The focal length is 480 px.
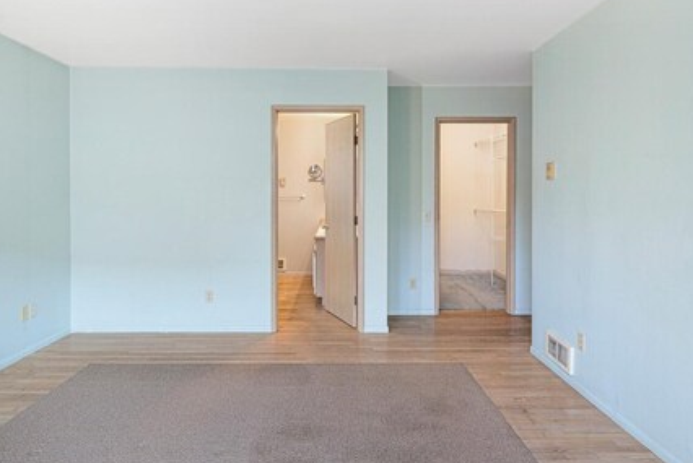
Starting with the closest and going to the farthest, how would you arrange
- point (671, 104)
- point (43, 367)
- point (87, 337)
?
point (671, 104), point (43, 367), point (87, 337)

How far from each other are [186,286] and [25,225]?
1.36 m

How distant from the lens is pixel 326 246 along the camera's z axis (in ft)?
17.2

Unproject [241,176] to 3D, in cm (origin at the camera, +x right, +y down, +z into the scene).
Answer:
(-95, -50, 433)

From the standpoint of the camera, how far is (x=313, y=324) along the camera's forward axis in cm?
473

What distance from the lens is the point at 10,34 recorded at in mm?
3348

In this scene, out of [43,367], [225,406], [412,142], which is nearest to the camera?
[225,406]

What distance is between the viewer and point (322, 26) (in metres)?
3.17

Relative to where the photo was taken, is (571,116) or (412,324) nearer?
(571,116)

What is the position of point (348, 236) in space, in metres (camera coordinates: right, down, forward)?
(0.02, 0.05, 4.62)

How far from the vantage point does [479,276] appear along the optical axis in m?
7.61

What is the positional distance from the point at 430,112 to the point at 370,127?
1120 mm

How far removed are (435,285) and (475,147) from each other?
3.61 m

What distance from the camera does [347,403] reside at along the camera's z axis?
291 cm

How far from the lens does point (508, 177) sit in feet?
17.2

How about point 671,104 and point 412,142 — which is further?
point 412,142

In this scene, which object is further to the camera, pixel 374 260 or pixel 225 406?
pixel 374 260

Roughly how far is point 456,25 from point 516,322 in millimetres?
3006

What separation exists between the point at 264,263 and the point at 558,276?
243 centimetres

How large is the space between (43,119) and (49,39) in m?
0.69

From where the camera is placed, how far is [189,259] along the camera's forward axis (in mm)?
4350

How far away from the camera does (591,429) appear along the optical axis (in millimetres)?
2619

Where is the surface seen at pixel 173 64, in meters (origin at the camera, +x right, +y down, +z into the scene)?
(-1.51, -1.46, 4.13)
